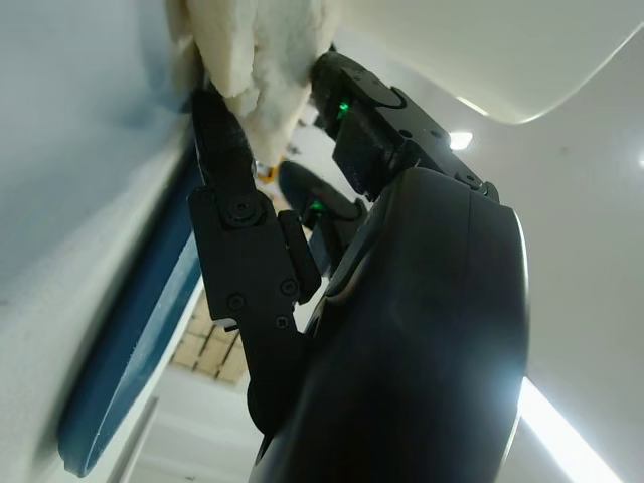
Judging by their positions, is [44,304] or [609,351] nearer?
[44,304]

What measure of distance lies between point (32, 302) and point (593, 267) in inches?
122.67

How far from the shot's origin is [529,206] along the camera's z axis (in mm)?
2745

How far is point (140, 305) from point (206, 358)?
364.9 cm

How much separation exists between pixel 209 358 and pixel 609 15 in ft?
12.219

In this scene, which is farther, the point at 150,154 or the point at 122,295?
the point at 122,295

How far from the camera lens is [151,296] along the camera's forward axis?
0.117 metres

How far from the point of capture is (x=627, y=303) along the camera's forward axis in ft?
6.750

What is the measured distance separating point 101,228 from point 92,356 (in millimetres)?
72

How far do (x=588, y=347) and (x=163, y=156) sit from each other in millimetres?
3012

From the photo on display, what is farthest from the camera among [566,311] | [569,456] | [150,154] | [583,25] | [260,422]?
[566,311]

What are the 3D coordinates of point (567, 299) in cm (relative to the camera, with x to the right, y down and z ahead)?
(199.6, 49.3, 232.8)

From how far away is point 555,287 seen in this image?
240.9cm

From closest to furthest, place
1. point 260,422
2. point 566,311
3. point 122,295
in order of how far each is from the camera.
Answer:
point 260,422, point 122,295, point 566,311

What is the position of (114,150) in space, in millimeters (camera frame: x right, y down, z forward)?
(-47, -20, 72)

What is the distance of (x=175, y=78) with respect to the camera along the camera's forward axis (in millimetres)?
87

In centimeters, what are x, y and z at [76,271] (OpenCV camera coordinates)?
(-6.3, 0.9, 8.1)

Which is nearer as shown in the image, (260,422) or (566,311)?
(260,422)

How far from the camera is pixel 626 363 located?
195.7 centimetres

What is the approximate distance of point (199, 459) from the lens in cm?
317.7

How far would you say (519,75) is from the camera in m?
0.177

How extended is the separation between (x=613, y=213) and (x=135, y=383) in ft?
10.472

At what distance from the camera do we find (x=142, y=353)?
0.233m
